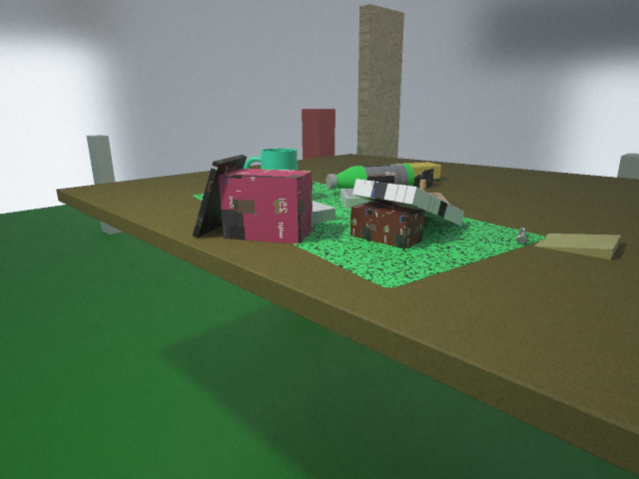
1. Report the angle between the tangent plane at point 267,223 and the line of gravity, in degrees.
0°.
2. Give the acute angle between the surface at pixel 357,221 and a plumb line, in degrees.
0°.
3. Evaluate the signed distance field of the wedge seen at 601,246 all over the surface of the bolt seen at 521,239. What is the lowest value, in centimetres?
1.1cm.
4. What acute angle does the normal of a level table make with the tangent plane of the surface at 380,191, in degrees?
22°.
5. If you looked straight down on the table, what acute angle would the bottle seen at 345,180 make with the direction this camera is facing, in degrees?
72°.
